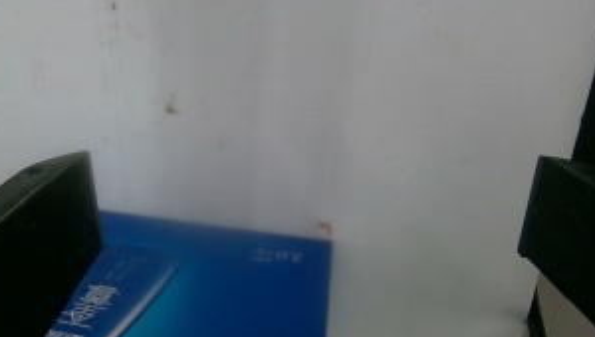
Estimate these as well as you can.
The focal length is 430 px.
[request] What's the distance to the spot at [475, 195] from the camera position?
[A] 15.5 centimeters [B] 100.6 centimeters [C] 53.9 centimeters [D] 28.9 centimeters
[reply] [D] 28.9 centimeters
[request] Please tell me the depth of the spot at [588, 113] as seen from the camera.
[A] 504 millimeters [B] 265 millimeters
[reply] [B] 265 millimeters
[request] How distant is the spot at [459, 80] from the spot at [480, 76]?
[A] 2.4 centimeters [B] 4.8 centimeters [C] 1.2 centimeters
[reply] [C] 1.2 centimeters
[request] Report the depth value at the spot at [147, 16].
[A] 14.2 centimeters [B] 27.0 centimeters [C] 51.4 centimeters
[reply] [B] 27.0 centimeters
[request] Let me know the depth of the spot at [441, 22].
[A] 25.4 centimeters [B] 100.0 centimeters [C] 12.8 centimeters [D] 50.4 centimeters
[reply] [A] 25.4 centimeters
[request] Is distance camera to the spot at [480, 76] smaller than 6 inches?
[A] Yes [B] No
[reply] [B] No
